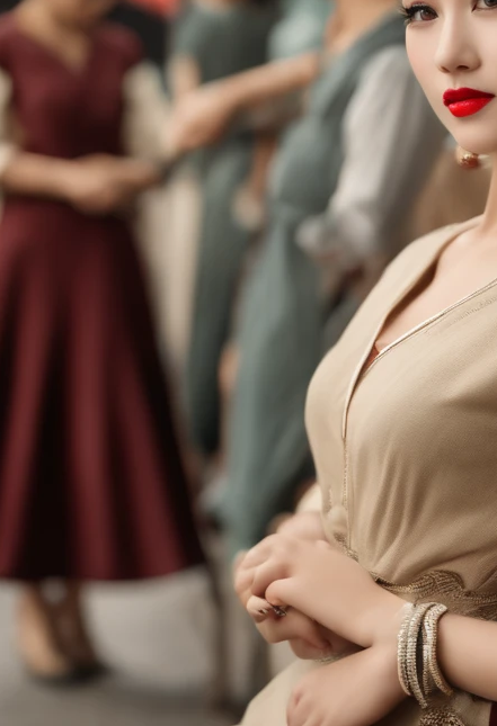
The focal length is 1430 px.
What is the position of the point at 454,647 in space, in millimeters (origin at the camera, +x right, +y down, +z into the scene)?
(171, 235, 1199)

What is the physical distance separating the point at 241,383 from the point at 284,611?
1613 millimetres

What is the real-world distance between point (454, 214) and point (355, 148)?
0.61ft

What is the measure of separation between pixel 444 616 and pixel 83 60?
2669 millimetres

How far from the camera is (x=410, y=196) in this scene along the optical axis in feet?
7.19

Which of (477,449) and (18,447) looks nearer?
(477,449)

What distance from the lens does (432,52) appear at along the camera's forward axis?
1.24 m

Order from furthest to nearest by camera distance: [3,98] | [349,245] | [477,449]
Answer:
[3,98] → [349,245] → [477,449]

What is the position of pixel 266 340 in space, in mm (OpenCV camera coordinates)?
(36, -45, 2846)

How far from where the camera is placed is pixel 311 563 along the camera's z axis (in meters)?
1.29

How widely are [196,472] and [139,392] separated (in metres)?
1.73

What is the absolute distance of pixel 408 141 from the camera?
2176 millimetres

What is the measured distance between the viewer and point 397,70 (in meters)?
2.20

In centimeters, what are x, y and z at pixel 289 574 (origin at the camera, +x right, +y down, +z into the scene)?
(4, 19, 130)

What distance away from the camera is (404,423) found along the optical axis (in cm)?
123

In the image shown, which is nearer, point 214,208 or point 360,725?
point 360,725

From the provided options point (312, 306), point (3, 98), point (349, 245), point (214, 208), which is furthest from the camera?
point (214, 208)

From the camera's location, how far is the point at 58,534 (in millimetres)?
3679

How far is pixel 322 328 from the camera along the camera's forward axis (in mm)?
2836

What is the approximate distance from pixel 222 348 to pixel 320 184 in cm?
248

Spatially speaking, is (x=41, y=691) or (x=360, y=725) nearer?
(x=360, y=725)

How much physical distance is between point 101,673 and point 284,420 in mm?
1257

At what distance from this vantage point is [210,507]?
3360 millimetres
